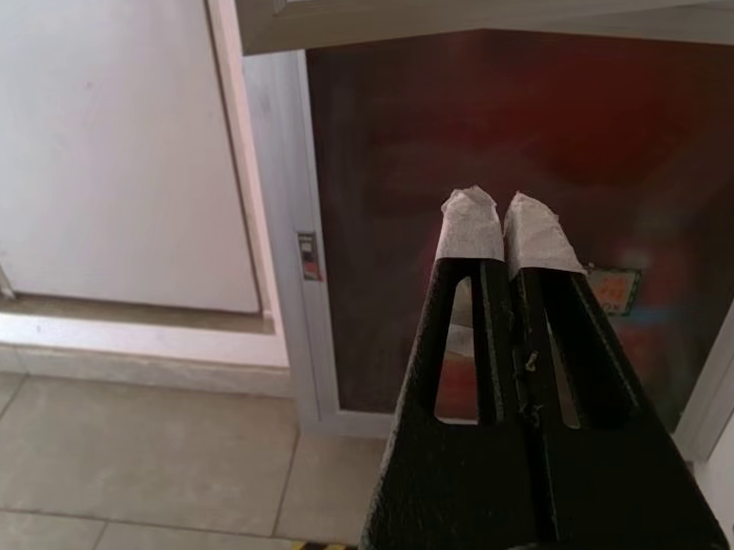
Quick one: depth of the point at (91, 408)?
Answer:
146.3 centimetres
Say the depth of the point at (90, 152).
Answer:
115.6 centimetres
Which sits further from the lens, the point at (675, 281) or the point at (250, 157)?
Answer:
the point at (250, 157)
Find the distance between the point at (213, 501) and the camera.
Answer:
130.0 centimetres
